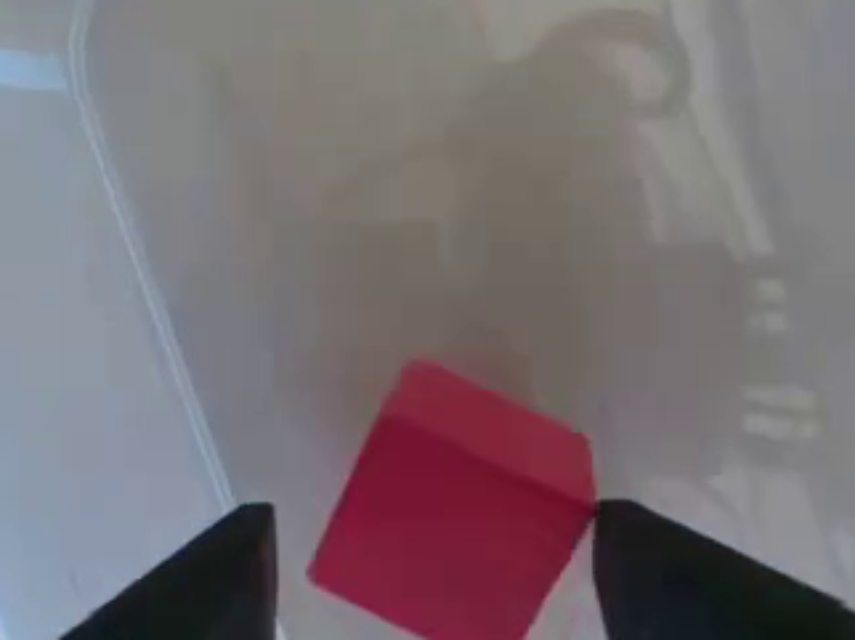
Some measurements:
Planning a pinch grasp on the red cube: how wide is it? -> 30 mm
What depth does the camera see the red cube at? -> 111 mm
